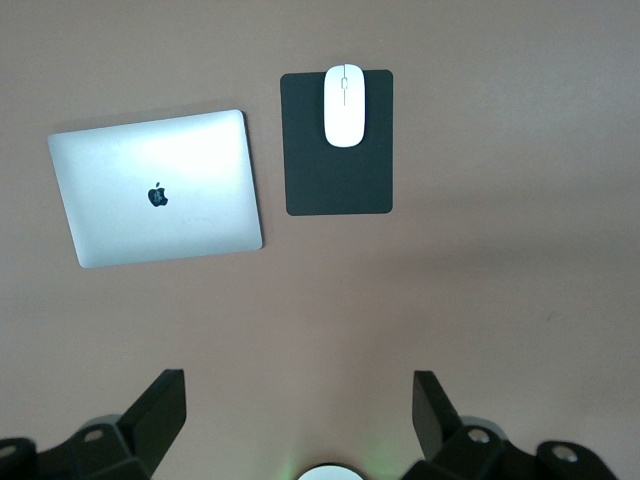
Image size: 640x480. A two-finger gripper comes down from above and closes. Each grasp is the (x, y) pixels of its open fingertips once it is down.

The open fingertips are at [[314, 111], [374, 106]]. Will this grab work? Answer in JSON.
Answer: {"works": true}

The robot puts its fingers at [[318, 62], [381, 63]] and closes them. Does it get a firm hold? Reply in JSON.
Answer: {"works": false, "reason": "slips"}

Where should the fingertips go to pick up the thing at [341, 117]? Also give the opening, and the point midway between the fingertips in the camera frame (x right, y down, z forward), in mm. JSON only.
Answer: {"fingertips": [[318, 107], [370, 106]], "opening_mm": 76, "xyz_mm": [31, -201, 566]}

